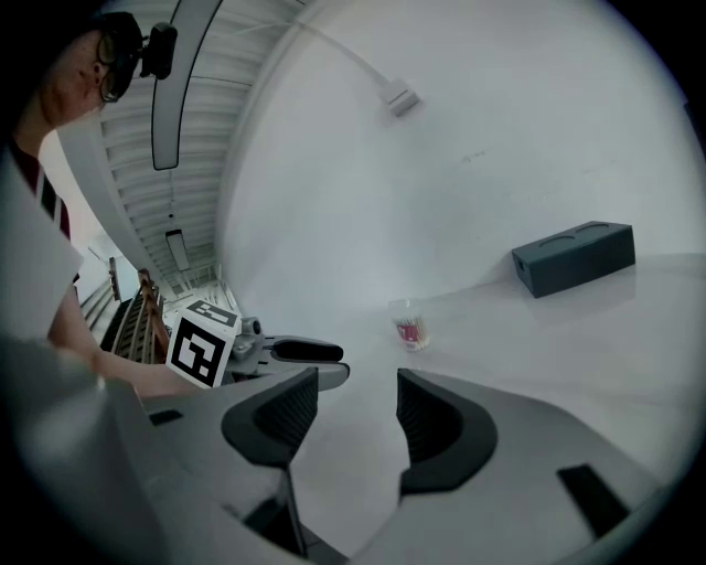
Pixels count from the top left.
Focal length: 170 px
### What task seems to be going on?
A person seems to be using hand-held grippers to handle items on a white table.

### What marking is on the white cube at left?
Black and white square marker patterns

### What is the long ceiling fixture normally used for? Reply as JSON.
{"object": "ceiling light", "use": "lighting the room"}

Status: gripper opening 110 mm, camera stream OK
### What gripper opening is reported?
110 mm

### Give the depth of the container at [410, 326] relative to the camera. (Unit: millimeters)
270 millimetres

